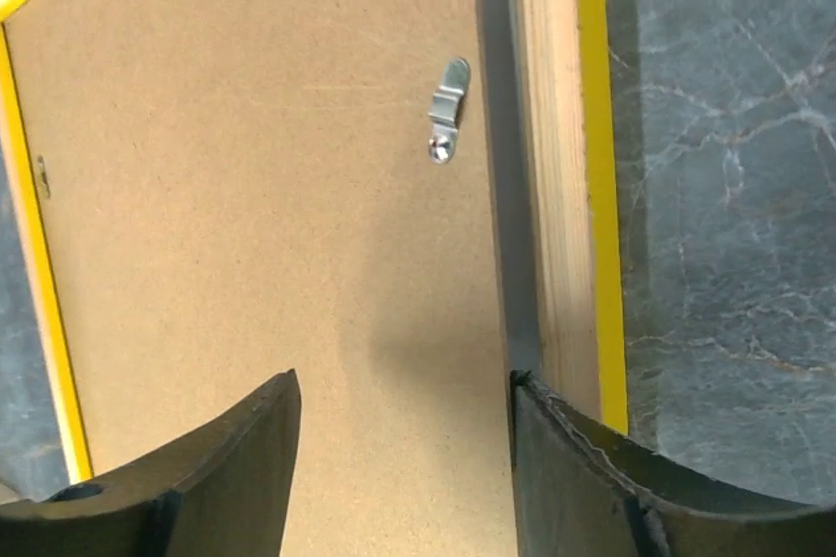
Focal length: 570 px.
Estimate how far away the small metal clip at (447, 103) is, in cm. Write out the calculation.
Physical span: about 2.6 cm
Edge pixels: (435, 162), (457, 59)
Span in pixels = sqrt((457 - 435)^2 + (162 - 59)^2) = 105 px
Depth = focal length * physical span / span in pixels = 570 * 2.6 / 105 = 14.1 cm
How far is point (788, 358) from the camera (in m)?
0.13
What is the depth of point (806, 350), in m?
0.13
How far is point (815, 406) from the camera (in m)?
0.13
